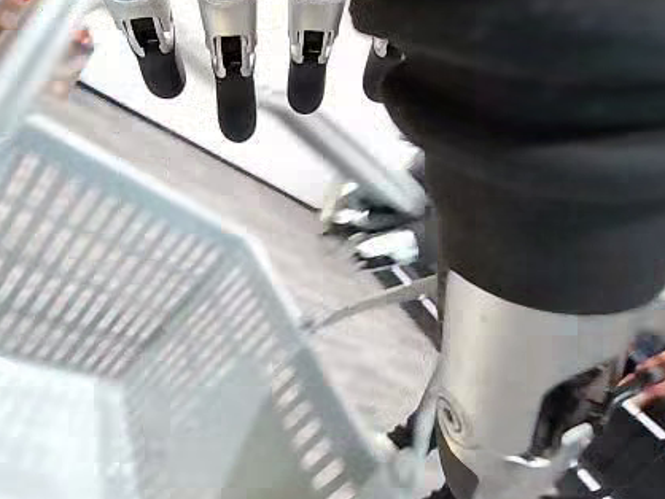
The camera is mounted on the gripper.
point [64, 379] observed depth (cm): 39.7
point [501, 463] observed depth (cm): 13.1
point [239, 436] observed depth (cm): 34.6
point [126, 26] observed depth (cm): 13.0
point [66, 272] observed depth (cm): 35.5
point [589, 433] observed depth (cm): 12.0
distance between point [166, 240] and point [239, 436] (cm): 15.9
